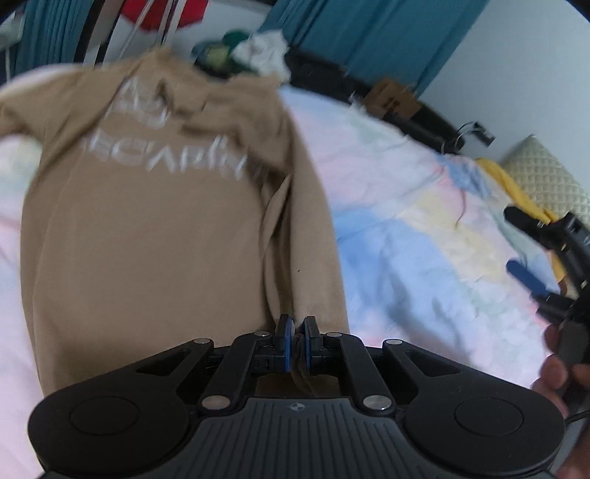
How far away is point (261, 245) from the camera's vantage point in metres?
0.238

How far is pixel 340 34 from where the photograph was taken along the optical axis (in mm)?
1255

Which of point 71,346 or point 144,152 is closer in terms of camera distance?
point 71,346

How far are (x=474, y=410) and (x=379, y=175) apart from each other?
18.96 inches

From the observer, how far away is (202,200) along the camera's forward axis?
24.5 centimetres

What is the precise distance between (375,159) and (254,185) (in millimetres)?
336

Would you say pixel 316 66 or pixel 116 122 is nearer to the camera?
pixel 116 122

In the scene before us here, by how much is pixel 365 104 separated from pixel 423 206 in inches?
54.95

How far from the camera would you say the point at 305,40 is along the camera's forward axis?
1.252m

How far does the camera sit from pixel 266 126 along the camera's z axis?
366 mm

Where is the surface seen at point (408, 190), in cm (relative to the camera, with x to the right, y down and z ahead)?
(22.1, -13.3, 50.8)

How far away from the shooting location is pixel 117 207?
0.643 feet

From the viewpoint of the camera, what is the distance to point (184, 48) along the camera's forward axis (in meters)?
1.119

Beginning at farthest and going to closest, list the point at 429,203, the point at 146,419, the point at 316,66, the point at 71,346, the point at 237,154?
1. the point at 316,66
2. the point at 429,203
3. the point at 237,154
4. the point at 71,346
5. the point at 146,419

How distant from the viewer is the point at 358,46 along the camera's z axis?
1337 millimetres

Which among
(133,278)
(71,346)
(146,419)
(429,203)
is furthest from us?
(429,203)

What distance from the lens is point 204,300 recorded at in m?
0.186

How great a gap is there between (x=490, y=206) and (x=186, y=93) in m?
1.033

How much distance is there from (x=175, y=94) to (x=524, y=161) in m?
1.666

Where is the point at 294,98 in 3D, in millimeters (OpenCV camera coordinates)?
(-6, -341, 520)

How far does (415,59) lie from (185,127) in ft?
6.413

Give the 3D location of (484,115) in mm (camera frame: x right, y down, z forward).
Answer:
(1206, -915, 1294)
